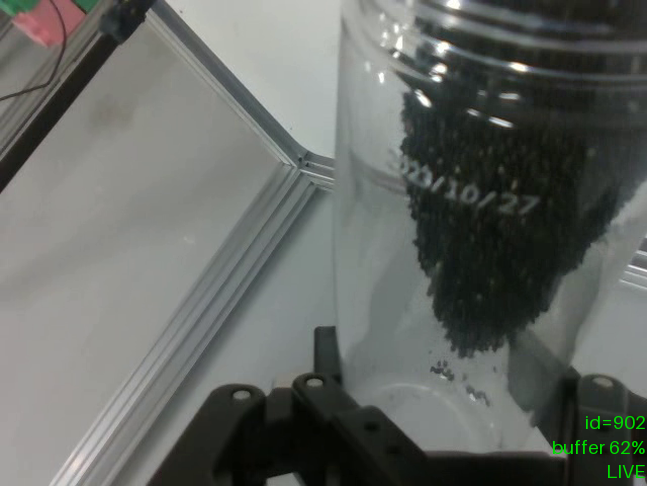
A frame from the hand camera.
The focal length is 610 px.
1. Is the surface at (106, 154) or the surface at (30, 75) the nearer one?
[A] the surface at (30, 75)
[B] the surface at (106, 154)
[B] the surface at (106, 154)
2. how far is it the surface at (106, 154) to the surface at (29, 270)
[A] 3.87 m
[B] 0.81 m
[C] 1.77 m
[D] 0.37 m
[D] 0.37 m
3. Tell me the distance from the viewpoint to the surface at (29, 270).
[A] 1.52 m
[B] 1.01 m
[A] 1.52 m
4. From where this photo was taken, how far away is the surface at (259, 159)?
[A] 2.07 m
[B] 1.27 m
[B] 1.27 m
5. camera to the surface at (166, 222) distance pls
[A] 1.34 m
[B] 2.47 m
[A] 1.34 m
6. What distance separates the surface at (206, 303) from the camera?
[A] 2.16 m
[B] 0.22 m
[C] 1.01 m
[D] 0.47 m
[C] 1.01 m
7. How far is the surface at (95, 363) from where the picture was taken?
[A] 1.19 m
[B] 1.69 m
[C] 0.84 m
[A] 1.19 m
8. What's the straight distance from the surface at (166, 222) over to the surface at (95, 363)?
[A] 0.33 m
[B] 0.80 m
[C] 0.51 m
[A] 0.33 m
